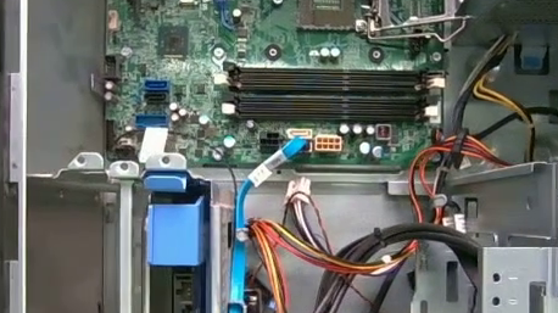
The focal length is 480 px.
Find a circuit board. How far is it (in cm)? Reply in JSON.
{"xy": [289, 6], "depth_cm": 35.0}
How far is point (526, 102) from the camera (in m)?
0.365
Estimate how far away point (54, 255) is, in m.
0.274
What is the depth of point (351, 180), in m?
0.361
